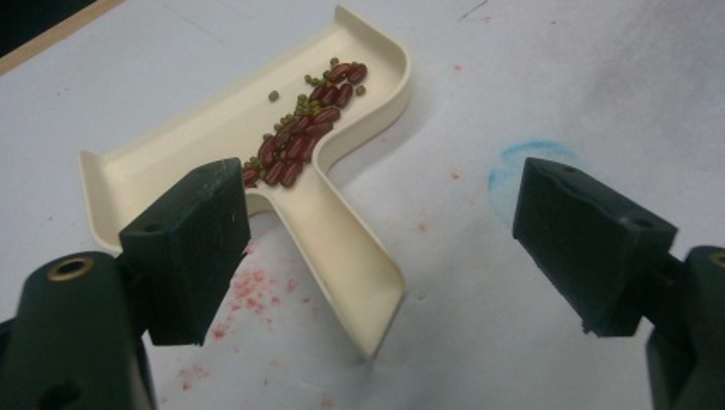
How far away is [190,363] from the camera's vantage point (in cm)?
14.7

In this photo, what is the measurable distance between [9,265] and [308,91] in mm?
185

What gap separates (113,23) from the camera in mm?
320

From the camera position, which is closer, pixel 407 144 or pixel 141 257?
pixel 141 257

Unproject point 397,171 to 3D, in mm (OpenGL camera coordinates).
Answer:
(16, 16, -174)

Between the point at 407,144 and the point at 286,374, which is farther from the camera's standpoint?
the point at 407,144

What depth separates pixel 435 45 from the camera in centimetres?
21.6

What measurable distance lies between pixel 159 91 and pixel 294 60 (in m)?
0.097

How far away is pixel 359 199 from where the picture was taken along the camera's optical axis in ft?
0.560

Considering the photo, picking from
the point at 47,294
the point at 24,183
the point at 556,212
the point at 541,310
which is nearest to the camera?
the point at 47,294

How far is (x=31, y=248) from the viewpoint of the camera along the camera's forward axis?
0.198 meters

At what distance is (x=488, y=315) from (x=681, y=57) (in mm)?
157

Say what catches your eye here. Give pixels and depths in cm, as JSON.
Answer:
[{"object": "dustpan handle", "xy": [346, 260], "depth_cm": 15.6}]

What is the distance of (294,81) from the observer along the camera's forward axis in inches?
8.85

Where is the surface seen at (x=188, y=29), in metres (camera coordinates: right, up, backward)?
(-0.135, 0.137, -0.287)

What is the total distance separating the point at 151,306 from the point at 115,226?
145mm

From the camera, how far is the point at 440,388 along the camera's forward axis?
12.4 centimetres

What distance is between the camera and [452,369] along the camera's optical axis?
12.6 cm
